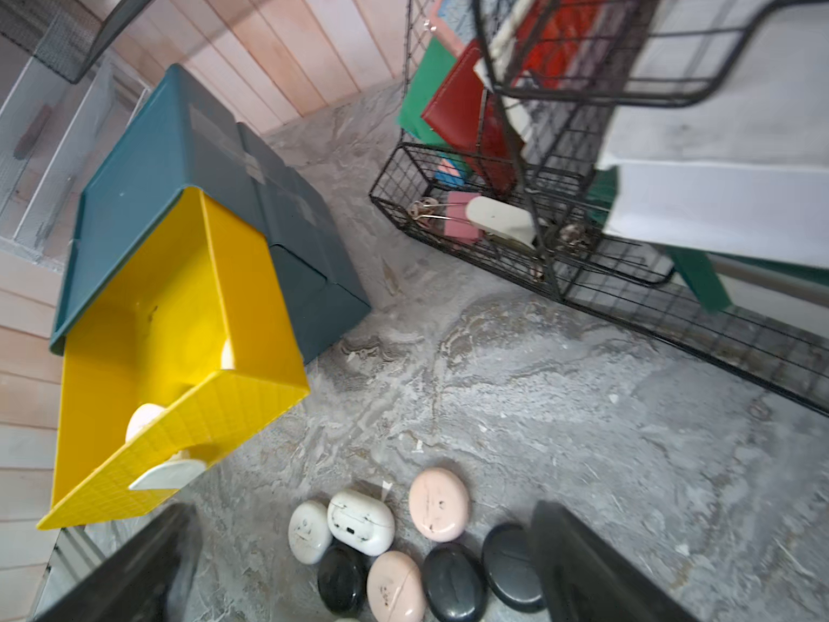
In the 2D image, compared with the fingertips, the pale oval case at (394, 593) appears lower.
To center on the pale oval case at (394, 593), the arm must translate right.
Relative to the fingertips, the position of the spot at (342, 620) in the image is lower.
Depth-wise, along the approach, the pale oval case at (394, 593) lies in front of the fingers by 101 millimetres.
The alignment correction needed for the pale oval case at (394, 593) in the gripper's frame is 20 millimetres right and 222 millimetres down.
